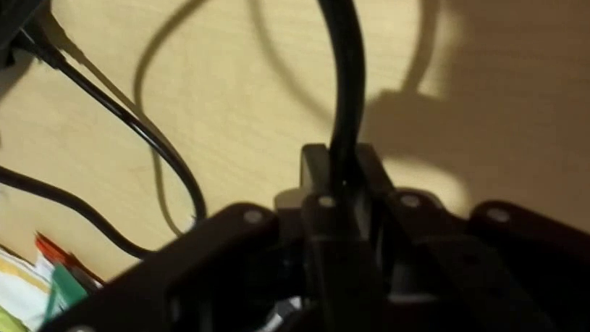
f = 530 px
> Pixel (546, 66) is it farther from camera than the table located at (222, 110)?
no
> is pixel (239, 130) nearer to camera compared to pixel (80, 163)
yes
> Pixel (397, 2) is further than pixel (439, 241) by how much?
5.3 inches
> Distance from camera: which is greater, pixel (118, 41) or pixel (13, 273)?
pixel (13, 273)
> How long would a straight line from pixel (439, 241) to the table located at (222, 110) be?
9.4 inches
